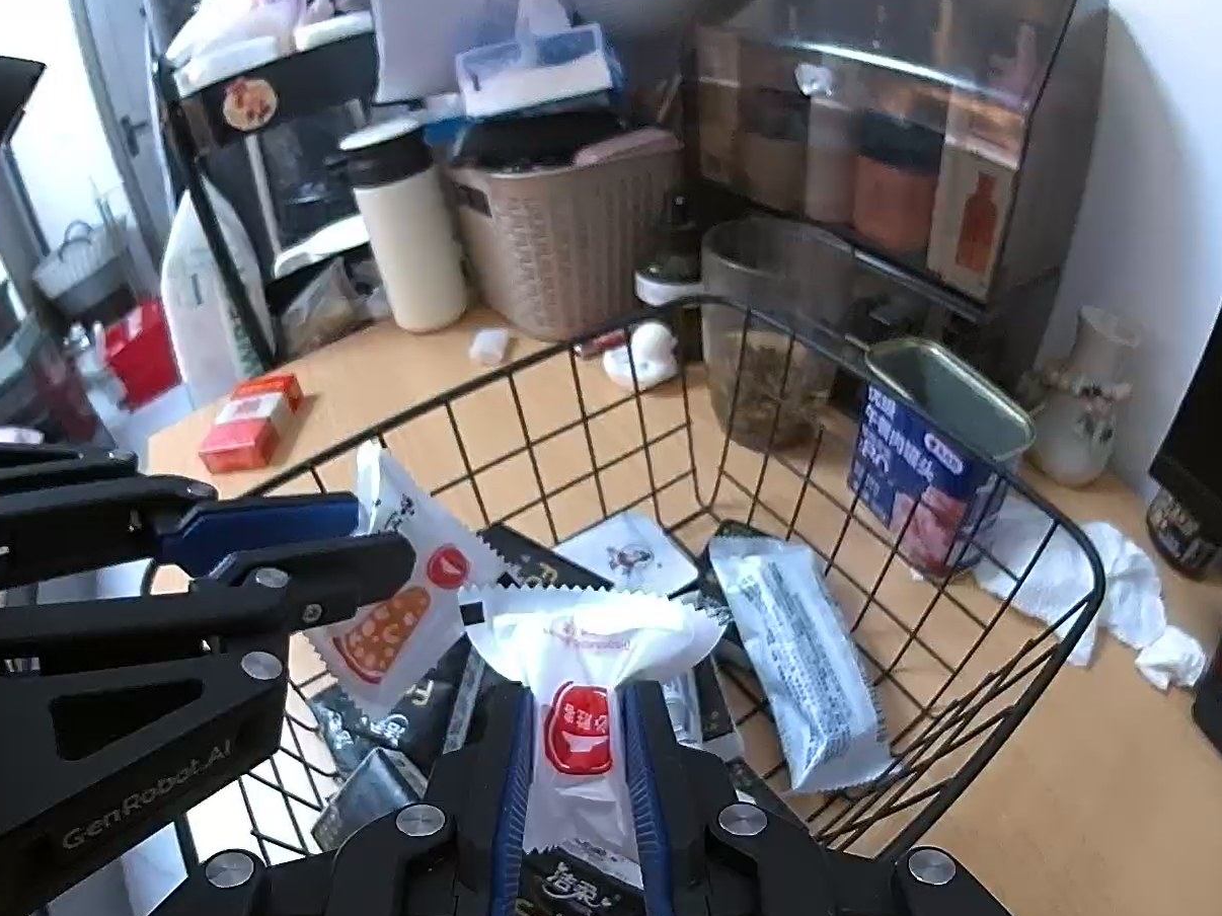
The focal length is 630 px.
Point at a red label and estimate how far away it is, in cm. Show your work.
Location: (585, 720)
Opposite edges: (573, 683), (579, 777)
Size in pixels = √((579 − 573)² + (777 − 683)²) = 94 px
Real size ≈ 1.9 cm
Distance from the camera = focal length × real size ÷ size in pixels = 630 × 1.9 ÷ 94 = 12.7 cm
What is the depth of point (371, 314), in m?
0.53
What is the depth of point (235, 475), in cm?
39.7
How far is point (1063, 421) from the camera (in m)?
0.29
